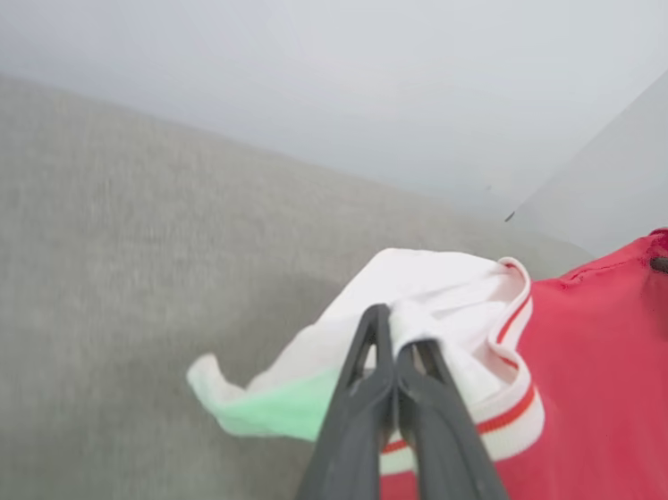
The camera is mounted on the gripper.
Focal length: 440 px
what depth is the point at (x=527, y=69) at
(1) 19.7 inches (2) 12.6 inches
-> 1
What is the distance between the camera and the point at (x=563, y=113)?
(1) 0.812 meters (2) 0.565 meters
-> 2
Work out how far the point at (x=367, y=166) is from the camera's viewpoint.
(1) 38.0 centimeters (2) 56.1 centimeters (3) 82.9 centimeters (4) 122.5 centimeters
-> 2
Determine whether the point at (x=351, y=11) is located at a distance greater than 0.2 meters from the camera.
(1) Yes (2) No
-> 1
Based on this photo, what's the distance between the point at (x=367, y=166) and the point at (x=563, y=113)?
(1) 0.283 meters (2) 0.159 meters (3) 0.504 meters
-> 1
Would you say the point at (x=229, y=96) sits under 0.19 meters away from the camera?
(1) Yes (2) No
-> 2
